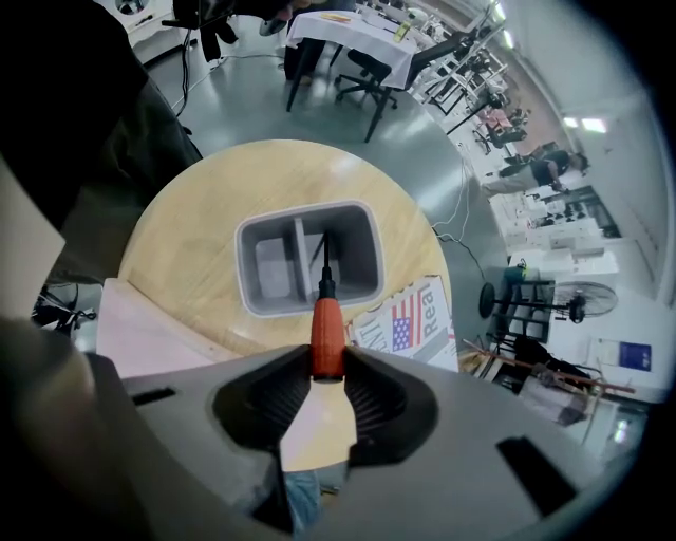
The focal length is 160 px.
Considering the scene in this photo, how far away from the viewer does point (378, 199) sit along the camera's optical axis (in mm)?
246

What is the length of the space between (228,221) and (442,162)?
83.48 inches

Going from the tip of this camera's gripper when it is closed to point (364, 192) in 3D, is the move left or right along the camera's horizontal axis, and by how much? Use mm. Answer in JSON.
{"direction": "right", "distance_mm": 64}

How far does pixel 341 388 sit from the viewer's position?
0.699 ft

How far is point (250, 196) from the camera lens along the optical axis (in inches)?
7.64

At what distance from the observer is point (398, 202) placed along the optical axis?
0.256m

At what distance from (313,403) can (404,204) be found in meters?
0.365

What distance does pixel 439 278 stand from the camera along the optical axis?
0.735 feet

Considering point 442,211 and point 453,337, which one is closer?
point 453,337

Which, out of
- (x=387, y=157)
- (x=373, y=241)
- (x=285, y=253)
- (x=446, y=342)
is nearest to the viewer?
(x=373, y=241)

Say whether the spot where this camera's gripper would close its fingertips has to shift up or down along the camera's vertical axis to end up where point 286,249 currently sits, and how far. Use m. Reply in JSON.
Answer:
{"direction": "up", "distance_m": 0.078}

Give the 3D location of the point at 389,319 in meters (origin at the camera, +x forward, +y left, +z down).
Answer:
(0.195, -0.078, 0.066)

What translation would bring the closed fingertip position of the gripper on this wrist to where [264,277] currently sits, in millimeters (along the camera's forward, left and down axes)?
(84, 74, -43)

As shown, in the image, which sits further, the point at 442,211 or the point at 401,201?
the point at 442,211

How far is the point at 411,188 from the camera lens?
1.175 meters

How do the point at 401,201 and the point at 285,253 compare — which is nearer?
the point at 285,253

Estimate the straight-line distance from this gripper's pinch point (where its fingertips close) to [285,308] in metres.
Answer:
0.056

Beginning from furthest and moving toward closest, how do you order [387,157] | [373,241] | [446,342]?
[387,157] > [446,342] > [373,241]

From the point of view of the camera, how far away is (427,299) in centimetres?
21.5

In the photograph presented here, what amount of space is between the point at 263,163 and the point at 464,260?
1845mm

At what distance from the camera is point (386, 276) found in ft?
0.790

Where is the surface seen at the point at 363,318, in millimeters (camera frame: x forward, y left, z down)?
(210, -47, 68)

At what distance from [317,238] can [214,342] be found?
7.40 inches

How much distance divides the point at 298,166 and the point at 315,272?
16.1 centimetres

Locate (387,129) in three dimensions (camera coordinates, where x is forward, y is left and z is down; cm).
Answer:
(115.2, -53.8, -131.4)

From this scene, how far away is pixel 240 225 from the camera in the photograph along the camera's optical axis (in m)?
0.132

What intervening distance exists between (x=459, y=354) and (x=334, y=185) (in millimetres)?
1853
